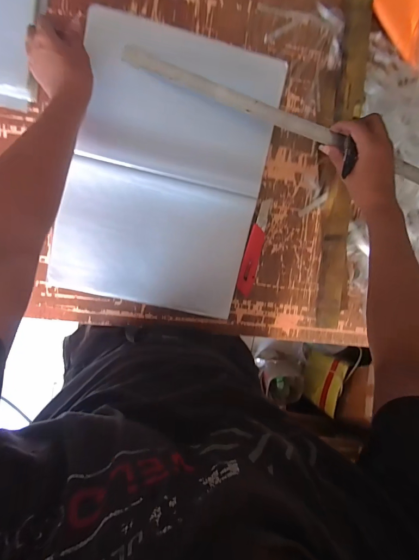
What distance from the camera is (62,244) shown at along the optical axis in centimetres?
56.4

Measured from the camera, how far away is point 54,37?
0.449 m

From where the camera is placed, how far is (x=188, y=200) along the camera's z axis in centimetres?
59.5

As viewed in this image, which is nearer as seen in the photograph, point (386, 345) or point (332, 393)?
point (386, 345)

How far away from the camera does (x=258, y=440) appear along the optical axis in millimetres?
296

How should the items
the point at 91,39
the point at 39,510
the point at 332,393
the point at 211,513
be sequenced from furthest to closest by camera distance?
the point at 332,393
the point at 91,39
the point at 211,513
the point at 39,510

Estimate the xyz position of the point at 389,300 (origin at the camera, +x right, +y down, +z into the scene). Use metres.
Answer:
(0.260, 0.030, 0.459)

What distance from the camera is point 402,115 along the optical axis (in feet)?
1.873

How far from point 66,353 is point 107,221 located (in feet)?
0.857

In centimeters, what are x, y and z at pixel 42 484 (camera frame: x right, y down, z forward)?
(-10.2, 12.4, 19.6)

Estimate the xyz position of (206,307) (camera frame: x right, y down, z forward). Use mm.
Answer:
(-6, 53, 623)

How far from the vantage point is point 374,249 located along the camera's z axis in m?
0.486

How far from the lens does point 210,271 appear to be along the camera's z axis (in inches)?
24.31

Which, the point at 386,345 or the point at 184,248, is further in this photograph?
the point at 184,248

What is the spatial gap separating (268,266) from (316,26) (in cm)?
43.0

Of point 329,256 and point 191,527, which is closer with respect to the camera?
point 191,527

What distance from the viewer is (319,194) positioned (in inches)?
23.75

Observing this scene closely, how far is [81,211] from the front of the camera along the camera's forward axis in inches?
21.86

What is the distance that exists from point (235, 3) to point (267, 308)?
0.542 meters

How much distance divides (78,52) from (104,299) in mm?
390

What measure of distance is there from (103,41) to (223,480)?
0.651 m

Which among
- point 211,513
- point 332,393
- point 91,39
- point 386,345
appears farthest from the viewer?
point 332,393
